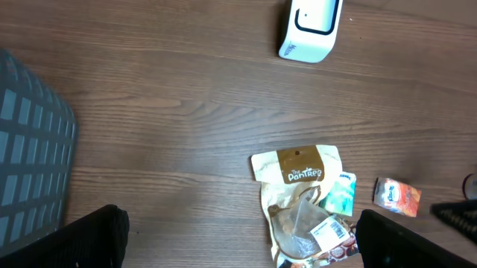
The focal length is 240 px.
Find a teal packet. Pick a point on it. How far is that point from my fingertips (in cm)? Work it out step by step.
Where the fingertips would meet: at (236, 220), depth ≈ 9.5 cm
Teal packet: at (337, 203), depth ≈ 41.4 cm
Forward = object depth - fingertip depth = 41.4 - 9.5 = 31.9 cm
Right of the fingertips ≈ 16.9 cm
Down from the fingertips ≈ 8.4 cm
Total distance = sqrt(forward^2 + right^2 + down^2) = sqrt(31.9^2 + 16.9^2 + 8.4^2) = 37.1 cm
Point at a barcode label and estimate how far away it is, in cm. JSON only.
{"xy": [330, 234], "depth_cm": 36.8}
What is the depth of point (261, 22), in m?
0.471
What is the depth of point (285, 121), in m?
0.449
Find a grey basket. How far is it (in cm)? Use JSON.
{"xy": [39, 123], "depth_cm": 25.4}
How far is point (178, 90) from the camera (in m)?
0.422
